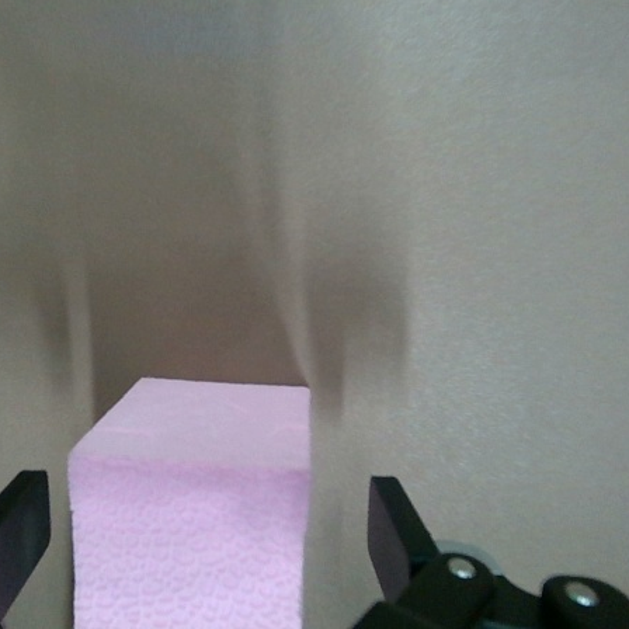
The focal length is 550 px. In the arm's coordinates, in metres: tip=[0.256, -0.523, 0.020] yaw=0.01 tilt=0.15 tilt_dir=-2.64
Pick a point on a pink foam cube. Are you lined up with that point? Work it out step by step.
Pink foam cube: at (190, 503)
Where the gripper would land: (210, 503)
Error right in the picture ≈ 0.003 m
Error up in the picture ≈ 0.022 m
Picture right, in the arm's axes = (cos(yaw), sin(yaw)) = (cos(0.01), sin(0.01)) = (1.000, 0.010)
Picture up, in the arm's axes = (-sin(yaw), cos(yaw)) = (-0.010, 1.000)
Move = error right × picture right + error up × picture up = 0.003 × (1.000, 0.010) + 0.022 × (-0.010, 1.000) = (0.003, 0.022) m
Goal = tip + move = (0.256, -0.523) + (0.003, 0.022) = (0.259, -0.501) m
Length of the move = √(0.003² + 0.022²) = 0.022 m
Lined up (within 0.02 m)? 0.022 ≥ 0.02, so no
